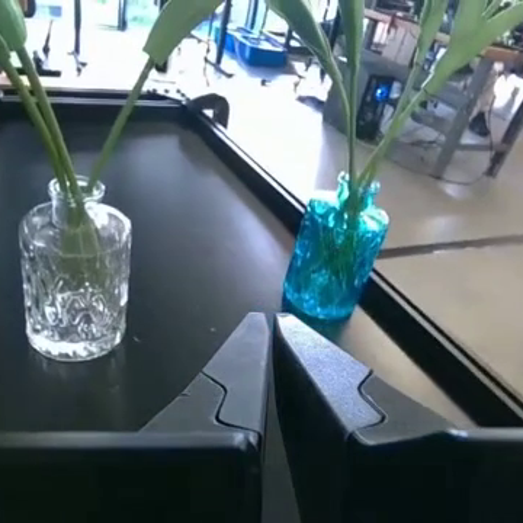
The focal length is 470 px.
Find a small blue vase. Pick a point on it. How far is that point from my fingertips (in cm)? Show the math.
Where the fingertips would meet: pixel (279, 337), depth ≈ 10.9 cm
Small blue vase: pixel (342, 234), depth ≈ 34.1 cm
Forward = object depth - fingertip depth = 34.1 - 10.9 = 23.2 cm
Right of the fingertips ≈ 6.8 cm
Down from the fingertips ≈ -3.5 cm
Distance = sqrt(forward^2 + right^2 + down^2) = sqrt(23.2^2 + 6.8^2 + (-3.5)^2) = 24.4 cm
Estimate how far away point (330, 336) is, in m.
0.360
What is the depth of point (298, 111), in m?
3.745
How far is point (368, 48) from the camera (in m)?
3.404
